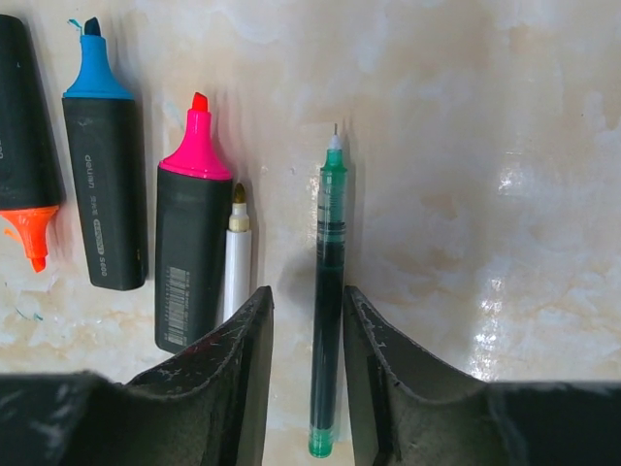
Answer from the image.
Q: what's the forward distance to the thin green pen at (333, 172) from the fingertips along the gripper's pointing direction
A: 2.3 centimetres
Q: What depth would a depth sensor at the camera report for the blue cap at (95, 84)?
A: 14.7 centimetres
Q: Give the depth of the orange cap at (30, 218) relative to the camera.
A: 17.0 centimetres
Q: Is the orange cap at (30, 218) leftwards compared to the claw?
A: Yes
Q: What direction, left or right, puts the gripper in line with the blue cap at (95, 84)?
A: Left
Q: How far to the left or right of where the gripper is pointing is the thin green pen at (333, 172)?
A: Right 0.8 centimetres
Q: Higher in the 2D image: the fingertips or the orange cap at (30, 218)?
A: The orange cap at (30, 218)
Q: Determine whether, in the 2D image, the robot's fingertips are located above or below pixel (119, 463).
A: Above
